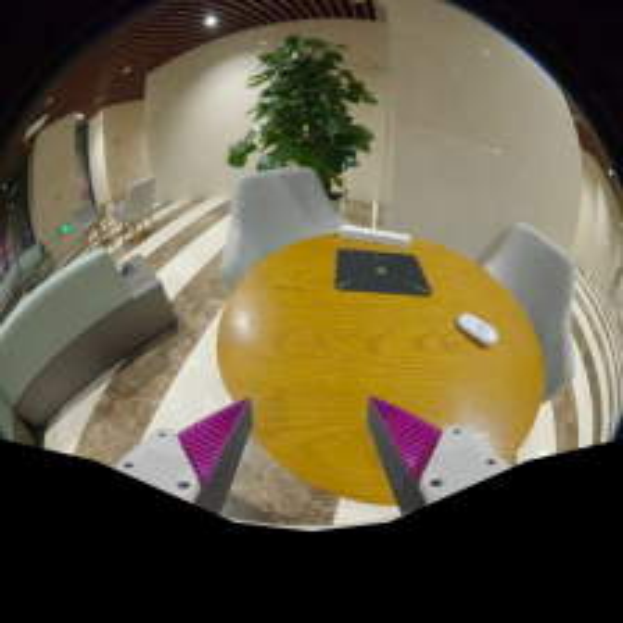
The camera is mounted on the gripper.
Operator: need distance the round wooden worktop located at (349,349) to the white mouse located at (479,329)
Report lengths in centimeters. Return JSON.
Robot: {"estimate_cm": 29.5}
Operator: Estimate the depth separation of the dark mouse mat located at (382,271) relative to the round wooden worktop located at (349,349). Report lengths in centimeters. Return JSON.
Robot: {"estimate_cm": 18.8}
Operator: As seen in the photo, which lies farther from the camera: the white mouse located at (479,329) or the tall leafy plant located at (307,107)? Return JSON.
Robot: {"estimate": "tall leafy plant"}
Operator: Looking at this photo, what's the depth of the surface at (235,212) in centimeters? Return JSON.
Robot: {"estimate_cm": 116.3}
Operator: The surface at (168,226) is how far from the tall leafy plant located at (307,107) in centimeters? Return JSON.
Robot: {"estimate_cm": 288.2}
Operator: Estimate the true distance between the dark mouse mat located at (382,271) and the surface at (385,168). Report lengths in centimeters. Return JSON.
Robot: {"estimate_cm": 334.9}
